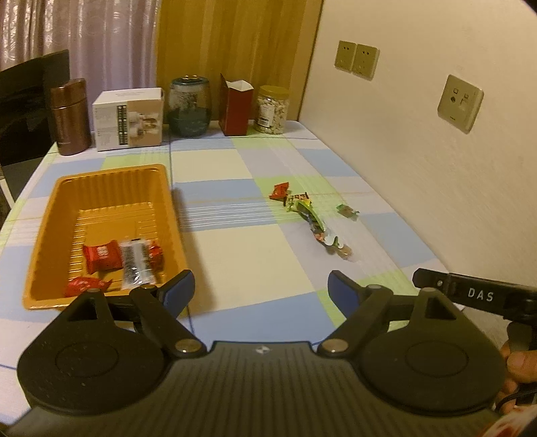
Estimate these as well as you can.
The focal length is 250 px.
Prompt: Of the red carton seen at 235,94 and the white box seen at 127,117, which has the smaller depth?
Response: the white box

Prompt: How broad is the nut jar seen at 273,99 in cm?
Response: 8.8 centimetres

Prompt: So how far is the socket seen at 345,49 from the white box seen at 127,117 in cm?
Response: 62.7 centimetres

Prompt: What distance separates the nut jar seen at 273,99 from the red carton seen at 235,94 in cm?
Response: 12.6 centimetres

